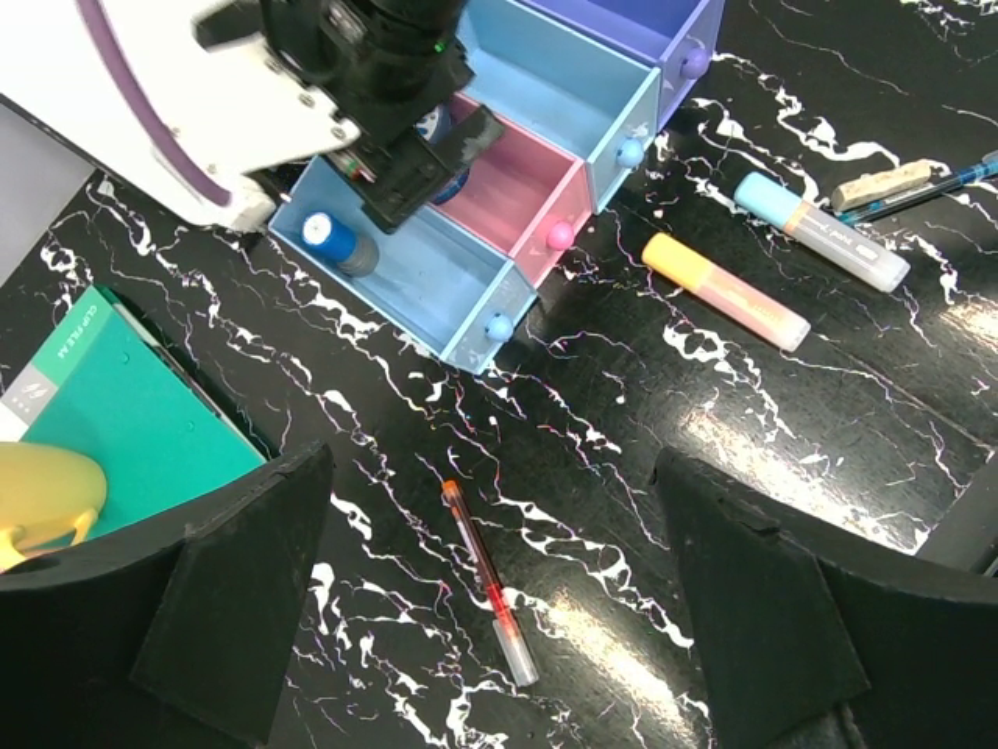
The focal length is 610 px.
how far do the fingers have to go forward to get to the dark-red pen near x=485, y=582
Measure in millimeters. 79 millimeters ahead.
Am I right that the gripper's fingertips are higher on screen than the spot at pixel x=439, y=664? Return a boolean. True.
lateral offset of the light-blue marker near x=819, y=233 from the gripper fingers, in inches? I'd say 8.2 inches to the right.
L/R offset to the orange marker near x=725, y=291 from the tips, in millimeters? Something like 148 millimeters to the right.
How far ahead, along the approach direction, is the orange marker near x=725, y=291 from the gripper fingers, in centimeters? The orange marker near x=725, y=291 is 22.2 centimeters ahead.
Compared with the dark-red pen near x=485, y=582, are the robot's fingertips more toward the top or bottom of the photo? The robot's fingertips are nearer the top of the photo than the dark-red pen near x=485, y=582.
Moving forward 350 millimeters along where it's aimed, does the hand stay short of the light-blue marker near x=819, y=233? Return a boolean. False
